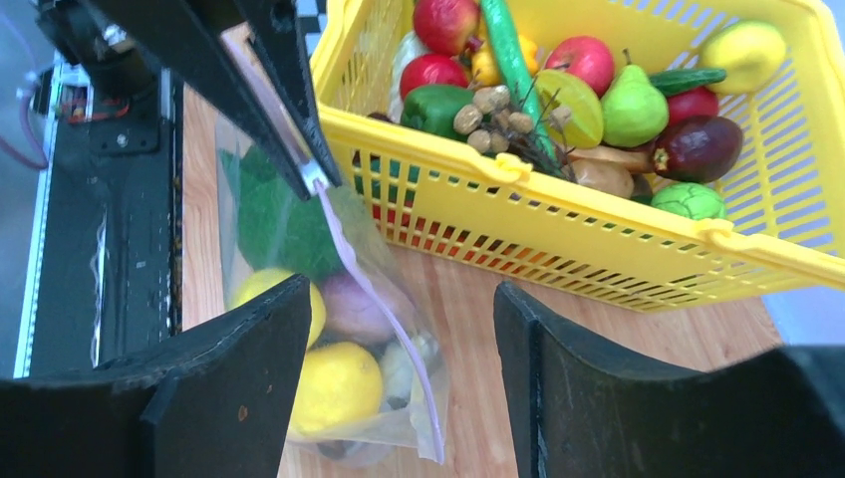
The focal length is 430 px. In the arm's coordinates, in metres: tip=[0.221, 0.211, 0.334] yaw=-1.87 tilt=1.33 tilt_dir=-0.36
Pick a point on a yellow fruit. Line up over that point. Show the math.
Yellow fruit: pixel (342, 387)
Going straight down, the gripper lands at: (363, 357)
Error right in the image ≈ -0.012 m
Error up in the image ≈ -0.019 m
Image right, in the arm's axes = (cos(yaw), sin(yaw)) = (cos(-1.87), sin(-1.87)) = (-0.295, -0.956)
Image up, in the arm's axes = (-sin(yaw), cos(yaw)) = (0.956, -0.295)
Move = error right × image right + error up × image up = -0.012 × (-0.295, -0.956) + (-0.019) × (0.956, -0.295) = (-0.015, 0.017) m
Target = tip + move = (0.221, 0.211) + (-0.015, 0.017) = (0.206, 0.228) m
Length of the move = √((-0.015)² + 0.017²) = 0.023 m
Lined up already (within 0.02 m)? 0.023 ≥ 0.02, so no
